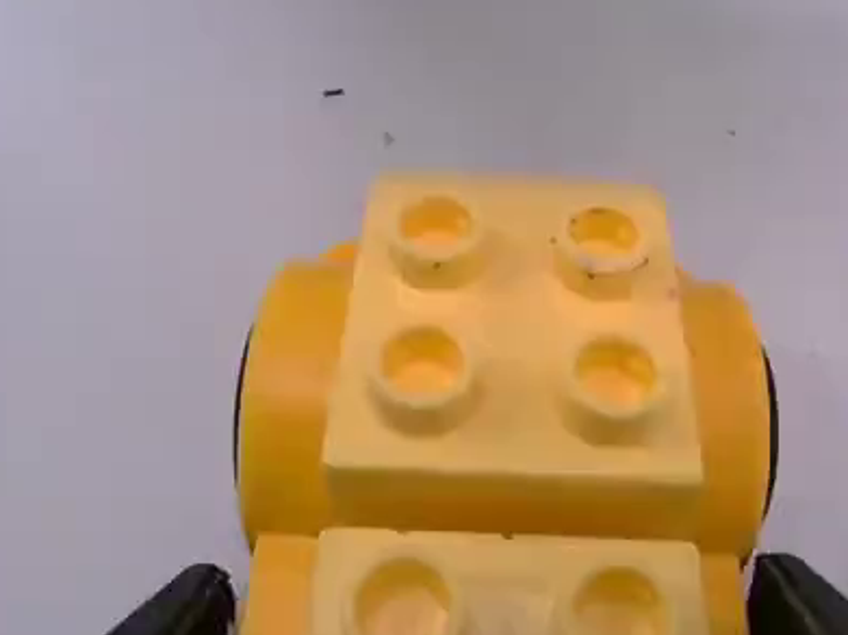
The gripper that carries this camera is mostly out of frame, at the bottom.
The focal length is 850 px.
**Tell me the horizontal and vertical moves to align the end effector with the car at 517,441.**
0.1 cm to the right, 3.0 cm up

